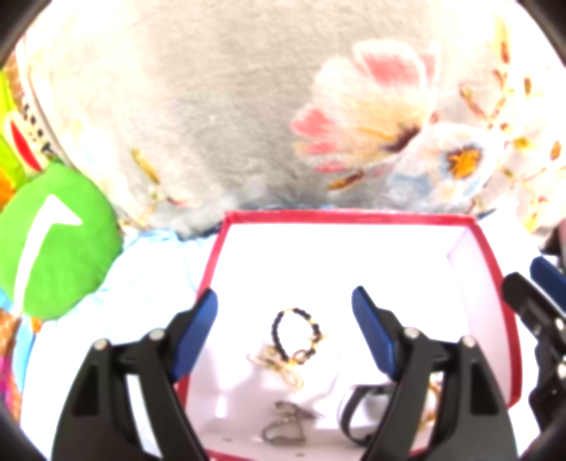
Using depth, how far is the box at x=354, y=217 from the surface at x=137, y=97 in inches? 11.8
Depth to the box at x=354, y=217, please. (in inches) 9.1
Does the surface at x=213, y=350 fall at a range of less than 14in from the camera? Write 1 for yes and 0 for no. 1
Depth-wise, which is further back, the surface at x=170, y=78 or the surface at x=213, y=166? surface at x=213, y=166
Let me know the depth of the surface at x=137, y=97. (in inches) 7.3
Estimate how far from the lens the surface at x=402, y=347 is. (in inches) 2.6
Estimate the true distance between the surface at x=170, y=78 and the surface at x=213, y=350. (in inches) 11.6
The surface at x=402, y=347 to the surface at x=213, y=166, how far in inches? 11.3
